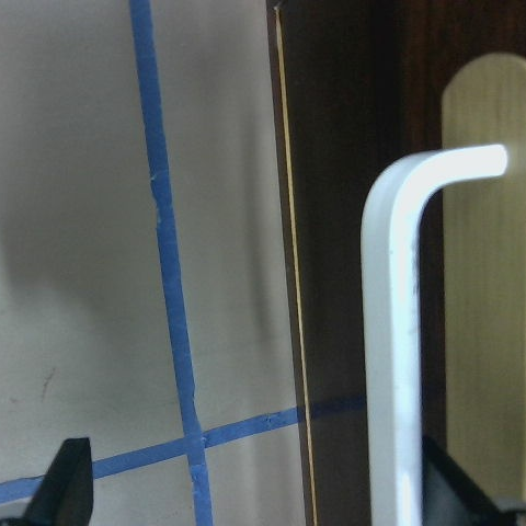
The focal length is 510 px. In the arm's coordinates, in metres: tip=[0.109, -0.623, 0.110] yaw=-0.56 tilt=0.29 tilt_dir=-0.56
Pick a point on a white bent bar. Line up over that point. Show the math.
White bent bar: pixel (403, 189)
Going straight down, the gripper lands at: (166, 350)
Gap right in the image ≈ 0.027 m
Gap up in the image ≈ 0.079 m
Image right, in the arm's axes = (cos(yaw), sin(yaw)) = (cos(-0.56), sin(-0.56)) = (0.847, -0.531)
Image up, in the arm's axes = (-sin(yaw), cos(yaw)) = (0.531, 0.847)
Move = gap right × image right + gap up × image up = 0.027 × (0.847, -0.531) + 0.079 × (0.531, 0.847) = (0.065, 0.053) m
Target = tip + move = (0.109, -0.623) + (0.065, 0.053) = (0.174, -0.570) m
Length of the move = √(0.065² + 0.053²) = 0.084 m
Lined up to begin with (within 0.02 m)? 0.084 ≥ 0.02, so no
